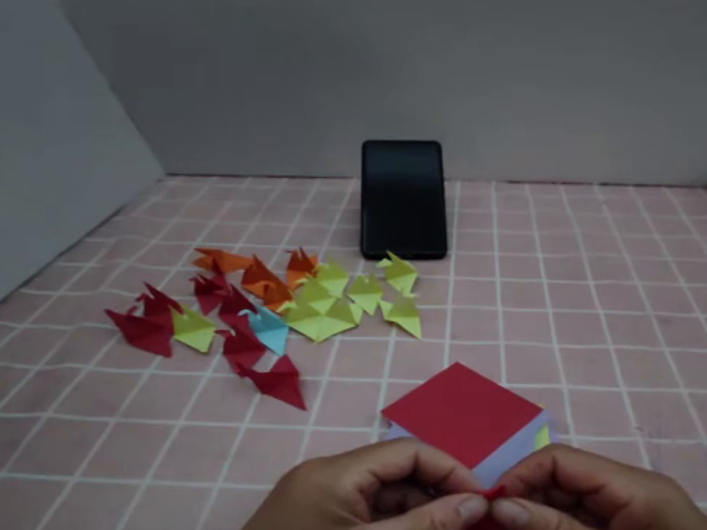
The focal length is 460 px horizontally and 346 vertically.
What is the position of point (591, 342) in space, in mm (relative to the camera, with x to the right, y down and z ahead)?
(172, 69, 302)

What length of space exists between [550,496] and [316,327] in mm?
226

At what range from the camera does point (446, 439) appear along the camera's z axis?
228mm

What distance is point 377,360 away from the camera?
0.312 meters

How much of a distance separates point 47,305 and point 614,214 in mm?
526

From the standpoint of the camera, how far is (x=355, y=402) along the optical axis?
0.278 meters

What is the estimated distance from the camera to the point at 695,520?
11.8cm

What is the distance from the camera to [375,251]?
1.419 ft

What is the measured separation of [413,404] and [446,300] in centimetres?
14.0

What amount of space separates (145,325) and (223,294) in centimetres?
6.1

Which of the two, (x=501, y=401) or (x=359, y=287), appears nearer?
(x=501, y=401)

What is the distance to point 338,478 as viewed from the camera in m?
0.152

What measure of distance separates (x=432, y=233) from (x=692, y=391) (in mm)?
275

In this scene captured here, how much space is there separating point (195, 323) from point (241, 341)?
5.2cm

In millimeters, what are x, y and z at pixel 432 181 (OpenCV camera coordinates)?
(77, -101, 470)

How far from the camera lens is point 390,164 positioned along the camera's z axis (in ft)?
1.589

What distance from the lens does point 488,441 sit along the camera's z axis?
0.735 ft

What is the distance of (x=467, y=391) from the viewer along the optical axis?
0.851 feet

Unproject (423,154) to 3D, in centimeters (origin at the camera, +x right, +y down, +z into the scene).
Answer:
(7.0, -13.4, 48.6)
